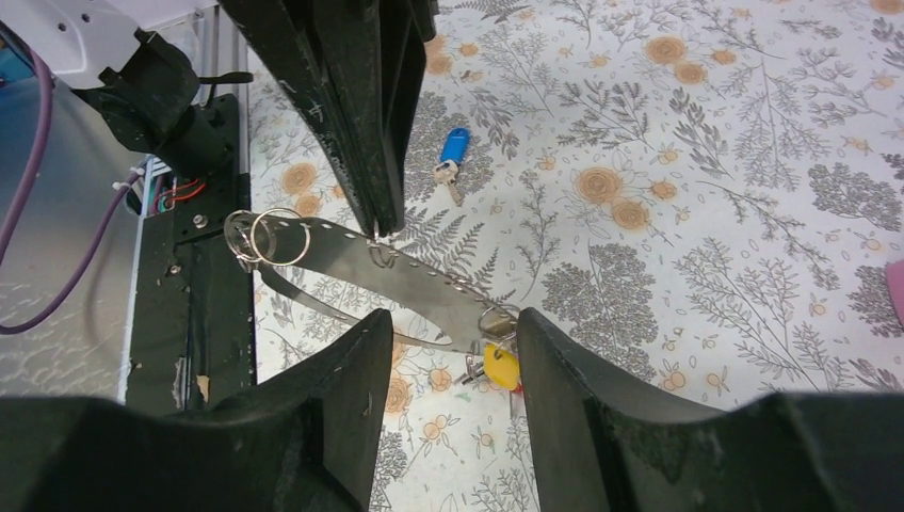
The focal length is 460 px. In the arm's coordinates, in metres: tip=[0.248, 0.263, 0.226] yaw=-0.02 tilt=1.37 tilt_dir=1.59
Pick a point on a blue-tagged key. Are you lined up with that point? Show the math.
Blue-tagged key: at (456, 141)
Spot straight below the gripper: (510, 424)
Gap right in the picture: about -0.037 m
Gap up in the picture: about 0.269 m
Picture right, in the arm's axes = (cos(yaw), sin(yaw)) = (cos(-0.02), sin(-0.02)) = (1.000, -0.020)
Picture up, in the arm's axes = (-sin(yaw), cos(yaw)) = (0.020, 1.000)
Move = gap right * picture right + gap up * picture up = -0.037 * (1.000, -0.020) + 0.269 * (0.020, 1.000) = (-0.032, 0.270) m
Target = tip + move = (0.248, 0.263) + (-0.032, 0.270) = (0.216, 0.533) m
Length of the move = sqrt((-0.032)^2 + 0.270^2) = 0.272 m
Lined up (within 0.02 m)? 0.272 >= 0.02, so no
